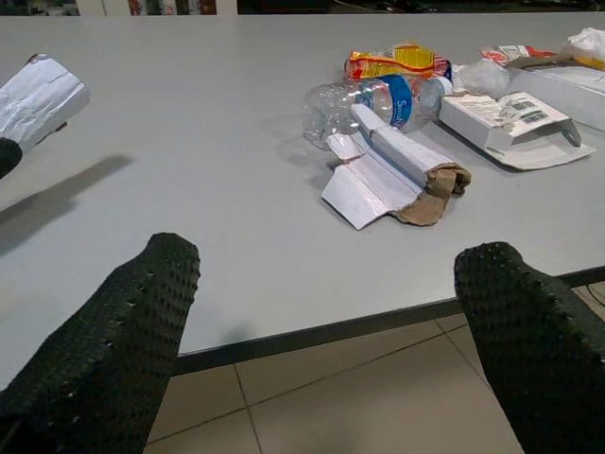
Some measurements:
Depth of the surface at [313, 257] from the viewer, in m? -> 0.229m
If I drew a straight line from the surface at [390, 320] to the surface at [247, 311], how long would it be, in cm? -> 7.7cm
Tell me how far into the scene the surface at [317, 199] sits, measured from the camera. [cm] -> 27.4cm
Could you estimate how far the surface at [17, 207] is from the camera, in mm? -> 244mm
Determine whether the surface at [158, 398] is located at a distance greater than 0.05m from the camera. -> yes
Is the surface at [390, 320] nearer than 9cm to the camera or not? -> no
